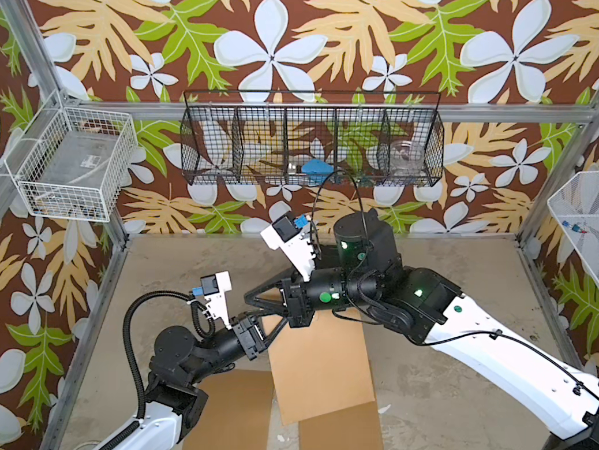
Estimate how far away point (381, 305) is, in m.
0.517
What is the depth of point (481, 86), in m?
0.922
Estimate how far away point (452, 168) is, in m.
1.094
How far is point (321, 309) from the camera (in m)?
0.574
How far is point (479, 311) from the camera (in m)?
0.498
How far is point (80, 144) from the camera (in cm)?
95.3
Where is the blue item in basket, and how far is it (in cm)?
(319, 171), 95.5 cm
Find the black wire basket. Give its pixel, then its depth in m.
(257, 139), 1.018 m
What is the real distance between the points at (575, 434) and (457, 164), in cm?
79.7
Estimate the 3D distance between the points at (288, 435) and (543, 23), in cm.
96.2
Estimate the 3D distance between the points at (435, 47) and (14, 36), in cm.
82.6
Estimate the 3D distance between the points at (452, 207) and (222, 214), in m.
0.657
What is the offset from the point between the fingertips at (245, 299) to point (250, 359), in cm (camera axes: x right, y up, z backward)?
0.5, -9.3, -2.6
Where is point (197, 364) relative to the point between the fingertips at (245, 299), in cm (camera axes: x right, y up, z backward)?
-7.1, -9.7, -0.3
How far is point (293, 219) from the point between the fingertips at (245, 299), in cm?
14.4
